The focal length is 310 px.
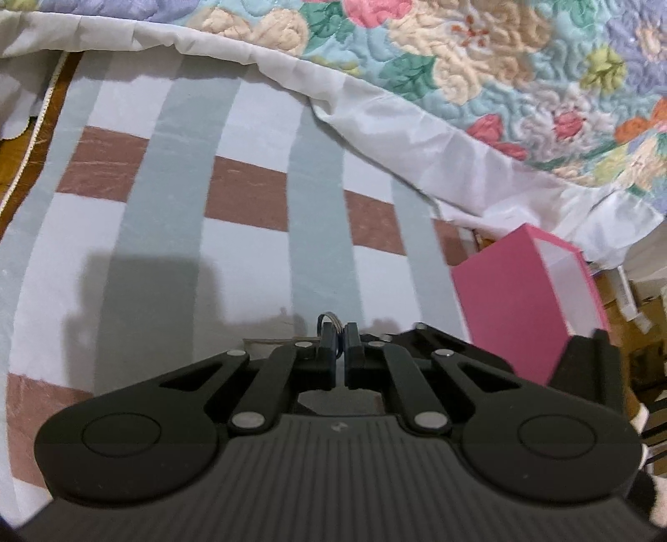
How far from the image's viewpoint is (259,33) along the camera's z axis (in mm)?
201

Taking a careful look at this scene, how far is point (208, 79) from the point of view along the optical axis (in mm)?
231

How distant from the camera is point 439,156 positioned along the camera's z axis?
1.128 ft

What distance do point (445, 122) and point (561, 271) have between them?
35.6cm

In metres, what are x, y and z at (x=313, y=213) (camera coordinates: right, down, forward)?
(-0.021, -0.041, 0.283)

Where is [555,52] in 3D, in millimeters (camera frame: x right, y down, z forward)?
(227, -213, 207)

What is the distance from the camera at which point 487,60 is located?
253mm

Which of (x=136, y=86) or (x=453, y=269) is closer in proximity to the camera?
(x=136, y=86)

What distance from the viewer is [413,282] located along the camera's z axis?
0.311 meters

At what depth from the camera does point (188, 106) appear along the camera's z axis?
23.4 centimetres

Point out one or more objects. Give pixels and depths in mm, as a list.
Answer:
- striped blanket (175, 217): 209 mm
- pink box (515, 300): 274 mm

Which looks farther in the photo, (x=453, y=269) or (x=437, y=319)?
(x=453, y=269)

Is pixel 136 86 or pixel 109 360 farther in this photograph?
pixel 136 86

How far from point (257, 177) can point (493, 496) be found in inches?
10.82

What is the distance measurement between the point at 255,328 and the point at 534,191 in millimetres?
456

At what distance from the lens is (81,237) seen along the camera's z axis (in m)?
0.162

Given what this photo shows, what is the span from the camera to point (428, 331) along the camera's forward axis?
0.678ft

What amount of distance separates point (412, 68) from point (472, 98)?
0.079m
